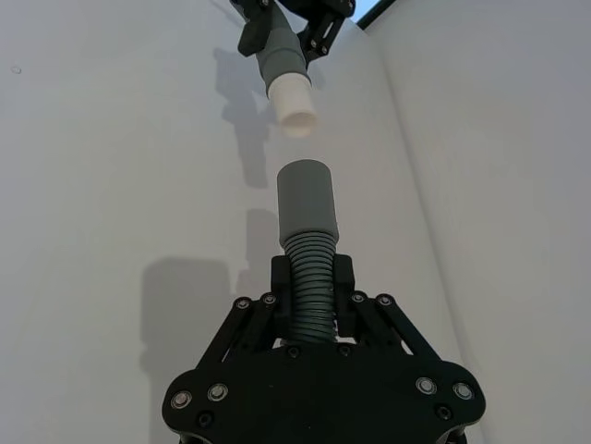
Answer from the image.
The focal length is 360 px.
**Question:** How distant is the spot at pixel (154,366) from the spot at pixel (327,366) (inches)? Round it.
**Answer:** roughly 4in

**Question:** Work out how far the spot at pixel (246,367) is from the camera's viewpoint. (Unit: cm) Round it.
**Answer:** Its depth is about 11cm.

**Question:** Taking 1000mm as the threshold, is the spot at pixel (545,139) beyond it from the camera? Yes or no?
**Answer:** No.

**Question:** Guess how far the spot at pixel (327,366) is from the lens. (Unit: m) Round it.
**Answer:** Roughly 0.11m.

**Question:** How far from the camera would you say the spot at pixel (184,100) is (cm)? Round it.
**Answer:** About 28cm.

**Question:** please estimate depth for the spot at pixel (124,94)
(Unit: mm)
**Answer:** It's 244mm away.

